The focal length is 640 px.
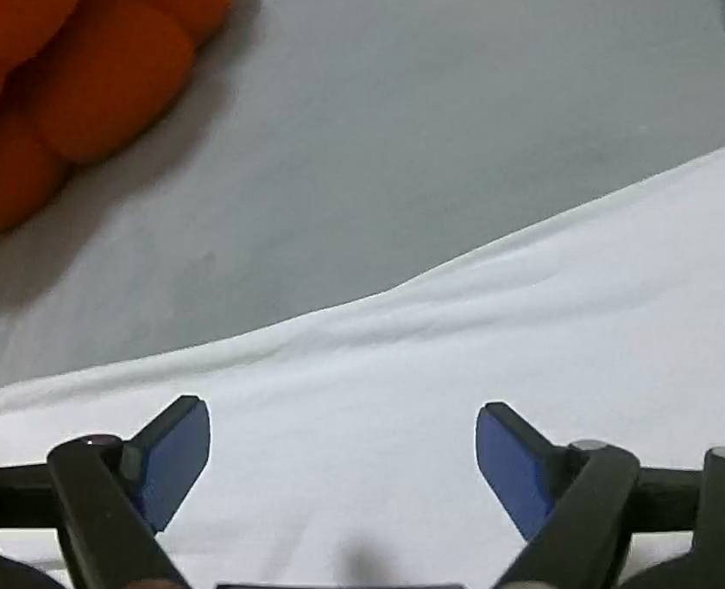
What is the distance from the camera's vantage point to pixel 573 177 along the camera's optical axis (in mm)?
266

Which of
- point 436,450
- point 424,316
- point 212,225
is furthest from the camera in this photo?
point 212,225

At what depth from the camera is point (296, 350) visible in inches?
10.62

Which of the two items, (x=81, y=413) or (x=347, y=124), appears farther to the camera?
(x=347, y=124)

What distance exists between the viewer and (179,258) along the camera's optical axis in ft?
1.111

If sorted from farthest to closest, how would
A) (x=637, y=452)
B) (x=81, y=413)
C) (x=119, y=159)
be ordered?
(x=119, y=159) > (x=81, y=413) > (x=637, y=452)

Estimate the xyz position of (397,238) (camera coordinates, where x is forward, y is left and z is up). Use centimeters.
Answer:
(28.5, -1.5, 2.5)

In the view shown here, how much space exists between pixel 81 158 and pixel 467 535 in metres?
0.374

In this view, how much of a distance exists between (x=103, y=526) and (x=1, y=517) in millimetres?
26

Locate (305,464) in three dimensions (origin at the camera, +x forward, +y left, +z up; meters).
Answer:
(0.236, 0.021, -0.064)

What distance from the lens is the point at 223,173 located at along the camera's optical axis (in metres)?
0.368

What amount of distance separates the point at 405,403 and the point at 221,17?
1.243 ft

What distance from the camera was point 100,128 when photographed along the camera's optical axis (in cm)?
41.5

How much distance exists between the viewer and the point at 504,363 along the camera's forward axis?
0.230 metres

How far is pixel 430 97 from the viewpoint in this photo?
0.336 metres

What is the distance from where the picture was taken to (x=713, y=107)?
0.256 m

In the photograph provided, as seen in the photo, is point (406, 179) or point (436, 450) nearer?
point (436, 450)

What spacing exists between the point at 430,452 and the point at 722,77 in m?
0.222

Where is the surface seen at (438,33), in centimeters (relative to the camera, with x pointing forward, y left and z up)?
(37.2, -4.7, 16.0)

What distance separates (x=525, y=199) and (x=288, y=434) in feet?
0.456

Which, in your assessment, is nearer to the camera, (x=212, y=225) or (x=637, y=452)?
(x=637, y=452)

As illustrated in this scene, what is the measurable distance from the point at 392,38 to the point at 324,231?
15.8 cm

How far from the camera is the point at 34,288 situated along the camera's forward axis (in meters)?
0.381
